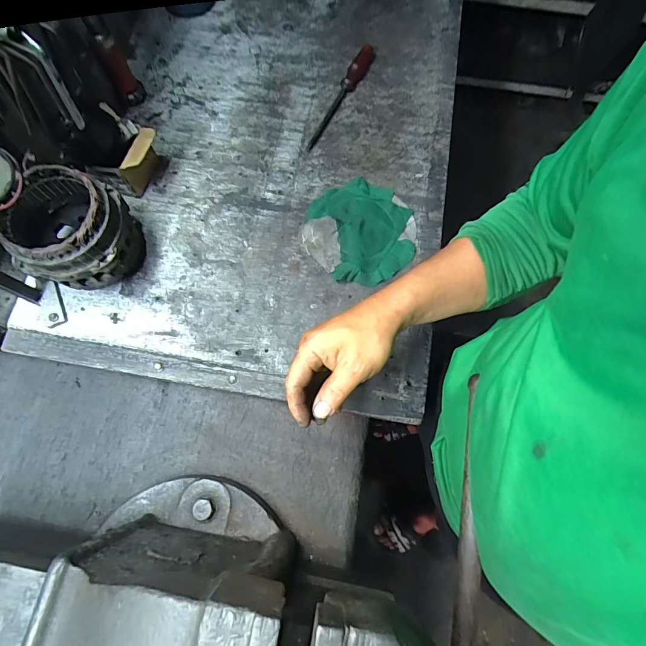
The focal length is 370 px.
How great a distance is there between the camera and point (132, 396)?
51.6 cm

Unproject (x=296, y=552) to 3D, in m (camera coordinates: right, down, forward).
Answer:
(-0.032, 0.271, 0.436)

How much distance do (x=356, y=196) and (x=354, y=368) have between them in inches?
12.74

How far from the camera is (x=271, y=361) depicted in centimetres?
49.9

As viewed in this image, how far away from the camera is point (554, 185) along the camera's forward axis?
341 mm

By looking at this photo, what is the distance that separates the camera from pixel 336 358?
348 millimetres

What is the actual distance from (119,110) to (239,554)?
2.189 feet

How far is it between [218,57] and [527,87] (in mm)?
1654

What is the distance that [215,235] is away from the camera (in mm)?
551

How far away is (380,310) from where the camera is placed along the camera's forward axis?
0.356m

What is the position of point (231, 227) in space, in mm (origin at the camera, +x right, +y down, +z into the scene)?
(-138, -145, 558)

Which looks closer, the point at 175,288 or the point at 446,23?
the point at 175,288

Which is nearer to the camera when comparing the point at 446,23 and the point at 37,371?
the point at 37,371

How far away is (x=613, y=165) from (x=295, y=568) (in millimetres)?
464

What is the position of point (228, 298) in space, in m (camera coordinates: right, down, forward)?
(-0.134, -0.035, 0.522)

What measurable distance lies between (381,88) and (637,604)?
0.713m

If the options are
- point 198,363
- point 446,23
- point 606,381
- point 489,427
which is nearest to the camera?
point 606,381

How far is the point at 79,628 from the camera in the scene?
0.832 ft

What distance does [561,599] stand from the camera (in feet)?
0.790

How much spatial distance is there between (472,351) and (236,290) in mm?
325

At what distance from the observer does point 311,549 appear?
452 millimetres

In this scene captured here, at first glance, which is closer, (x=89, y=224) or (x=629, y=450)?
(x=629, y=450)

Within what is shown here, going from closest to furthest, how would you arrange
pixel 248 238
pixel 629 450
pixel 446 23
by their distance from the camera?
pixel 629 450 → pixel 248 238 → pixel 446 23
